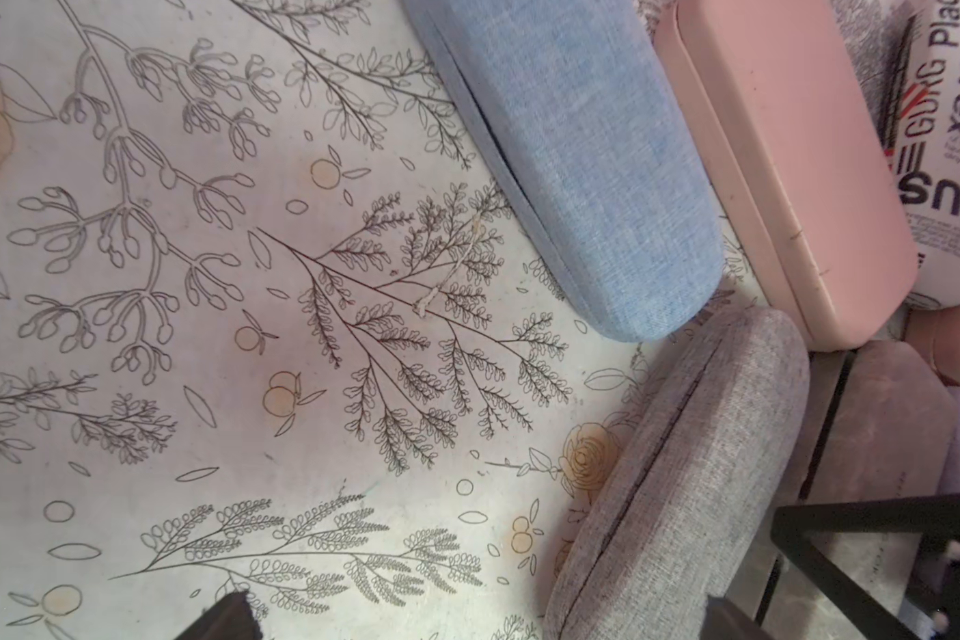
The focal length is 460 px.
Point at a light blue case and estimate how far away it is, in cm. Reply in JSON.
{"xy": [529, 28], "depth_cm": 13.9}
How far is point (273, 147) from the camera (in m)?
0.143
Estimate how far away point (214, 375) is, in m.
0.138
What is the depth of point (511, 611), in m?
0.176
